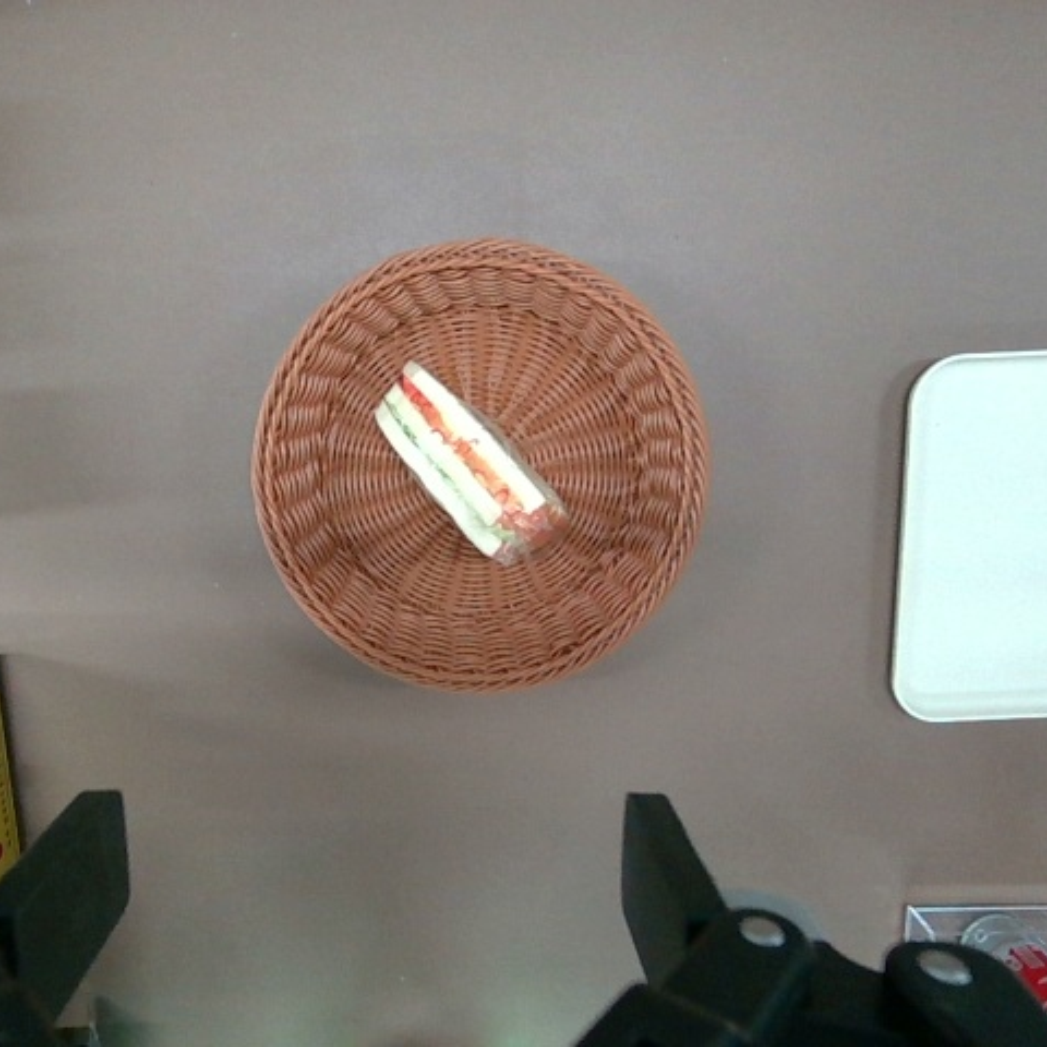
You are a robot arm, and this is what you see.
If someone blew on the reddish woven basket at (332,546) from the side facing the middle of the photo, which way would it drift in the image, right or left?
left
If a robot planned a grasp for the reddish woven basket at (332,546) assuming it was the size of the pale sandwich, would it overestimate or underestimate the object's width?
underestimate
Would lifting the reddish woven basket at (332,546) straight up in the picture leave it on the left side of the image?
yes
